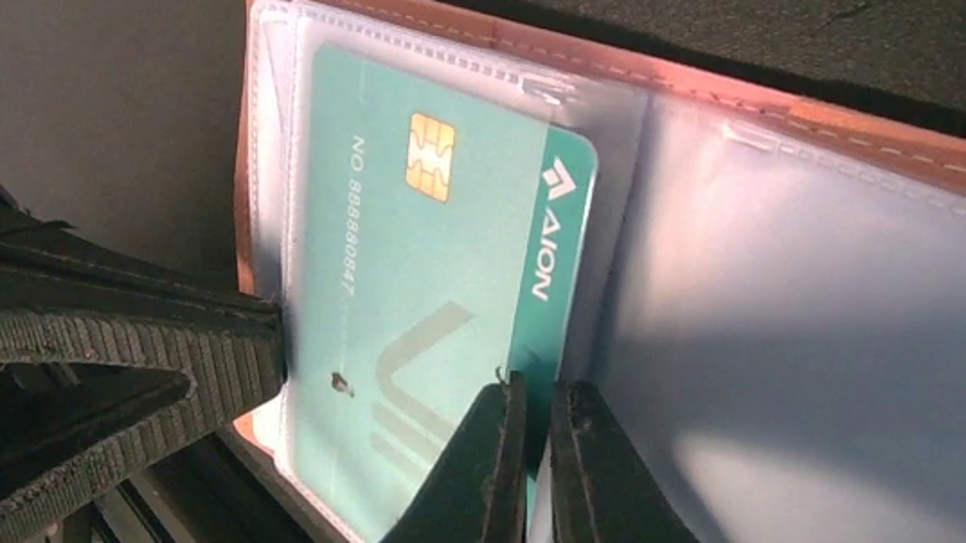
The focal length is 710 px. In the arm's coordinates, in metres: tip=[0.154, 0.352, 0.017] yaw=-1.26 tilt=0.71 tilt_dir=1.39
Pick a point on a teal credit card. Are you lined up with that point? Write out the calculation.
Teal credit card: pixel (445, 207)
Where the gripper would land if it went straight down: (540, 419)
Gap right in the image ~ -0.013 m
Gap up in the image ~ 0.028 m
Image right, in the arm's axes = (cos(yaw), sin(yaw)) = (cos(-1.26), sin(-1.26)) = (0.306, -0.952)
Image up, in the arm's axes = (-sin(yaw), cos(yaw)) = (0.952, 0.306)
Move = gap right * image right + gap up * image up = -0.013 * (0.306, -0.952) + 0.028 * (0.952, 0.306) = (0.023, 0.021) m
Goal = tip + move = (0.154, 0.352) + (0.023, 0.021) = (0.177, 0.373) m
Length of the move = sqrt(0.023**2 + 0.021**2) = 0.031 m
Lined up (within 0.02 m)? 0.031 >= 0.02, so no
